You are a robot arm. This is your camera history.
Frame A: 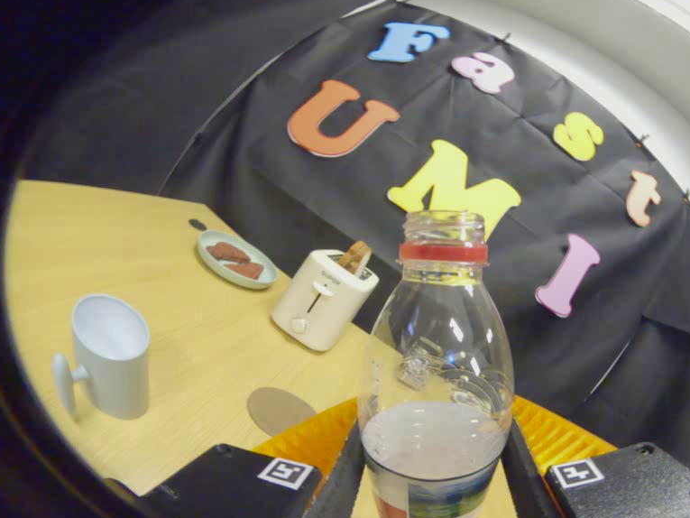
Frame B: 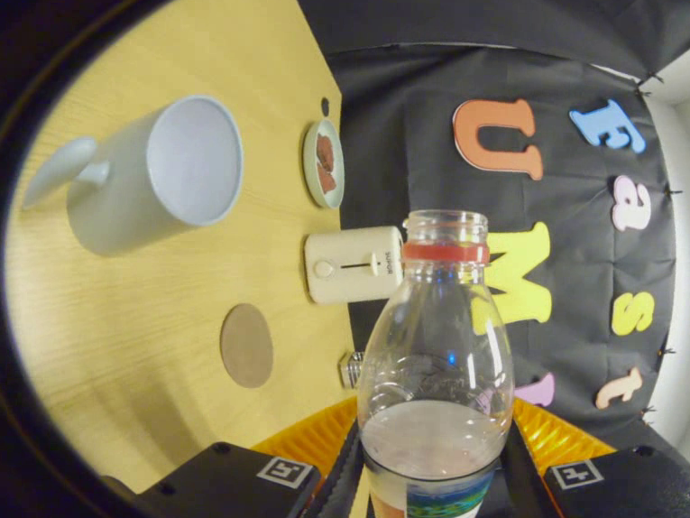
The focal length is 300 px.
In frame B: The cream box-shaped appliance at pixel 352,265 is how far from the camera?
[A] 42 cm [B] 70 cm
[A]
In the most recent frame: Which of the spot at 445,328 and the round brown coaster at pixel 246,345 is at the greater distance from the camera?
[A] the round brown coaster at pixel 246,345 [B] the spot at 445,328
[A]
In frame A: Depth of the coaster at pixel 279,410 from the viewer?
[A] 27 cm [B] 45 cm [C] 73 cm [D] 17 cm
[A]
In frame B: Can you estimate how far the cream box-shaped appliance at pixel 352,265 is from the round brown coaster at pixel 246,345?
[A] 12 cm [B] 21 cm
[B]
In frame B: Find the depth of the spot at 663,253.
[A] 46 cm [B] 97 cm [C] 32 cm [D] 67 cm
[D]
